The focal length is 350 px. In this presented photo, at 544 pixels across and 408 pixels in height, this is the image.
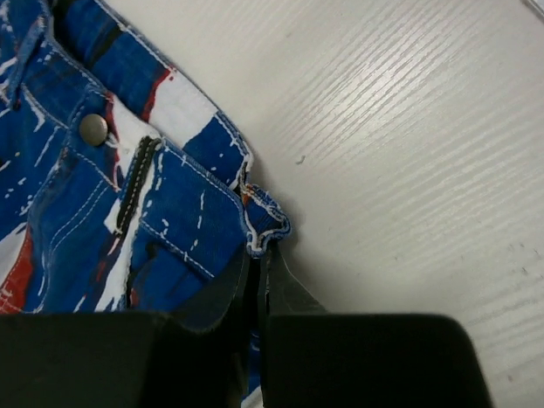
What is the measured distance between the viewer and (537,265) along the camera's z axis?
113 millimetres

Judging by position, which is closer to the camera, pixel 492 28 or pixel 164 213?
pixel 492 28

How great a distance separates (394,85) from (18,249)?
0.24m

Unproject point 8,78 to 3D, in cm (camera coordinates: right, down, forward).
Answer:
(-15.9, -7.6, 20.6)

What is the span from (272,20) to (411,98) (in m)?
0.07

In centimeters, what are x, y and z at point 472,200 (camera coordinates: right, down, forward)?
(7.0, -0.1, 12.0)

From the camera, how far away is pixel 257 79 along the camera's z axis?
0.507 feet

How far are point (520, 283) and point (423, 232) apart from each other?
0.04m

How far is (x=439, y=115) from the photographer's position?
123 millimetres

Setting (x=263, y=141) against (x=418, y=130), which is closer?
(x=418, y=130)

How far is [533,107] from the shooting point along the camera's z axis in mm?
111

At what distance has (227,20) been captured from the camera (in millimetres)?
159

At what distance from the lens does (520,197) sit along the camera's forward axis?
11.4cm

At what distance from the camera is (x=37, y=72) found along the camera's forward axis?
0.20m

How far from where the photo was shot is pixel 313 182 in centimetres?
14.6

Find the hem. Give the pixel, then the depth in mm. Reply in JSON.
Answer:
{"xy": [266, 221], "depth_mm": 145}

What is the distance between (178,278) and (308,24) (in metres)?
0.12

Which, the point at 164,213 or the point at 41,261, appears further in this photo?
the point at 41,261
